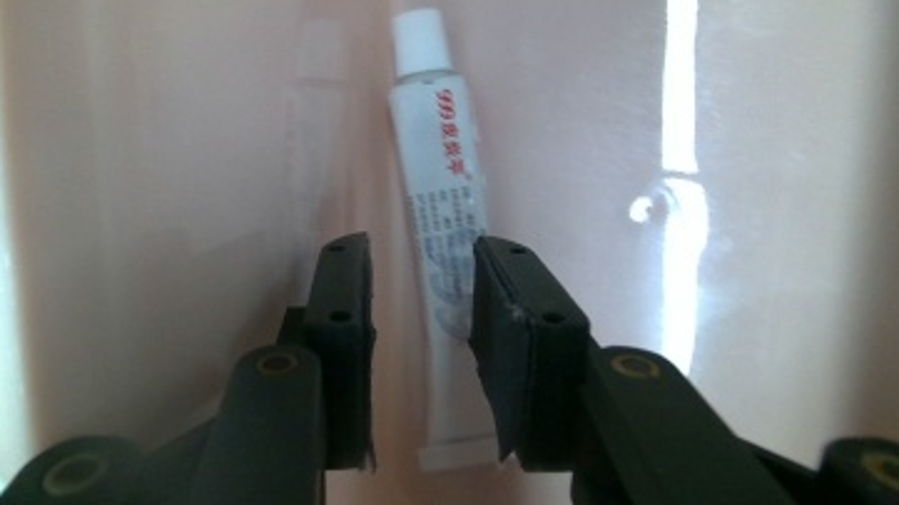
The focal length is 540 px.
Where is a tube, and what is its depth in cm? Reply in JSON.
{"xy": [444, 212], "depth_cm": 14.0}
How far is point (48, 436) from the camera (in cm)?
6.0
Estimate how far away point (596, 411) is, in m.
0.07
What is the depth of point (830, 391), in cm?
14.5
